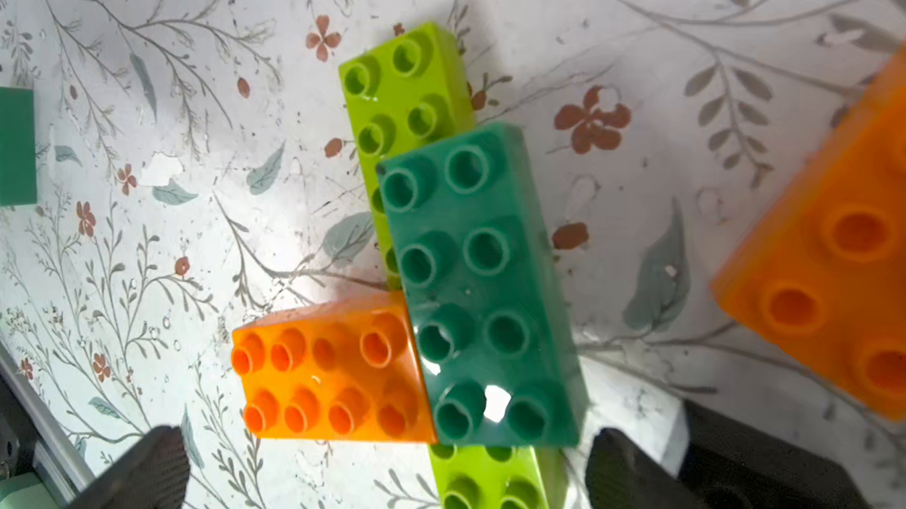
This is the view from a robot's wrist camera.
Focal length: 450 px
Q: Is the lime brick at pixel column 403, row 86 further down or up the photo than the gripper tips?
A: Up.
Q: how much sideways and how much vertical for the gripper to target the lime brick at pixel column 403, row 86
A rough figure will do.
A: 3 mm right; 59 mm up.
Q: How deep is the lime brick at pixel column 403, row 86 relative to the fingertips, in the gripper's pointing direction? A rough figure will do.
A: Roughly 61 mm.
